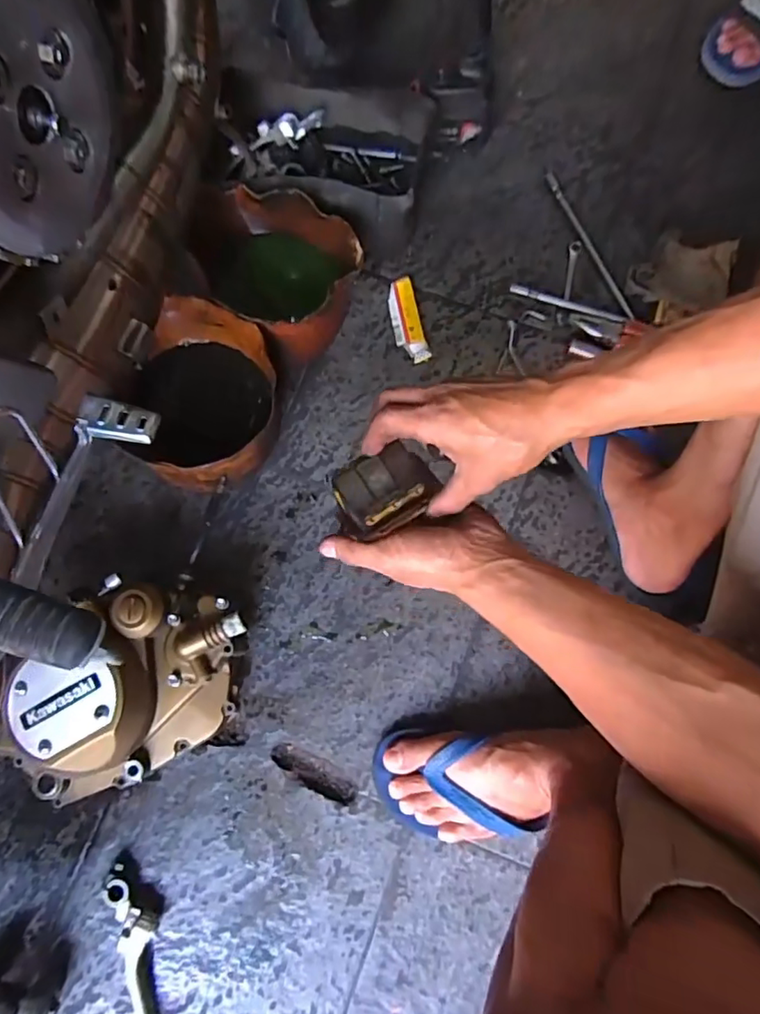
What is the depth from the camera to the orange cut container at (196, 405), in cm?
63.2
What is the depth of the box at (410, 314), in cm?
70.1
